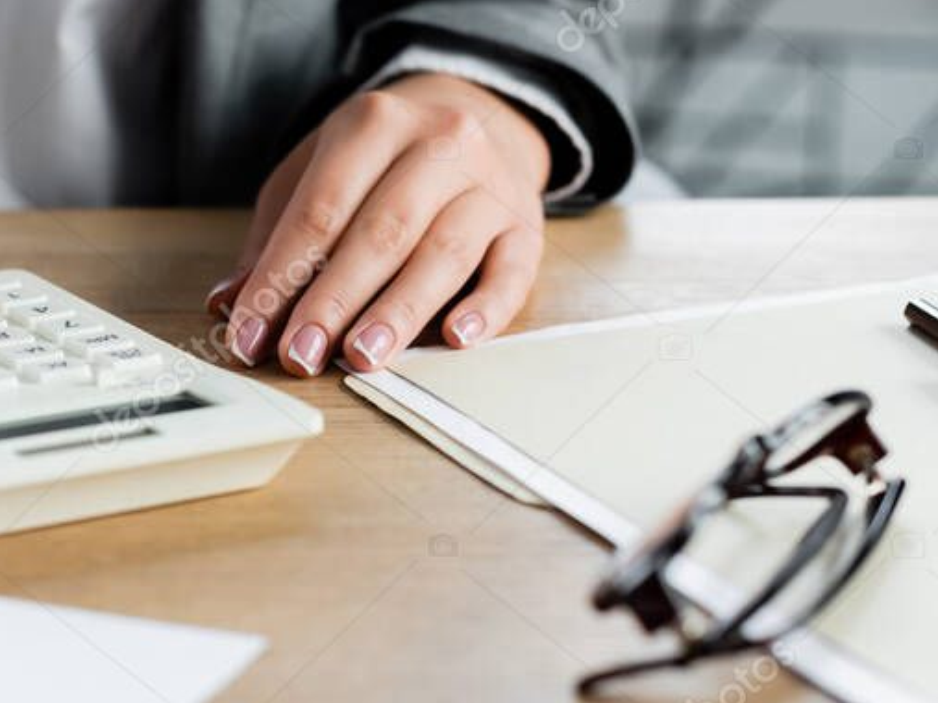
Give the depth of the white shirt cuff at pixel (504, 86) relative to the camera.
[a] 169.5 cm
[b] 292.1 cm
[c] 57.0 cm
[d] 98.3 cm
[d] 98.3 cm
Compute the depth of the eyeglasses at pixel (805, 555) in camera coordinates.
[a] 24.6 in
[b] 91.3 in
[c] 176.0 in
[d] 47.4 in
[a] 24.6 in
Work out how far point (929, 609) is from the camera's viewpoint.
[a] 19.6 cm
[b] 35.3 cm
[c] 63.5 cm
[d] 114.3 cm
[c] 63.5 cm
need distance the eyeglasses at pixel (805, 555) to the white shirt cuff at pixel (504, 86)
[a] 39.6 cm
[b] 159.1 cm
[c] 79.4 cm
[a] 39.6 cm
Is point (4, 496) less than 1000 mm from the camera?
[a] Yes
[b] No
[a] Yes
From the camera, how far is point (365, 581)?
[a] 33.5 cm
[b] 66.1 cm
[b] 66.1 cm
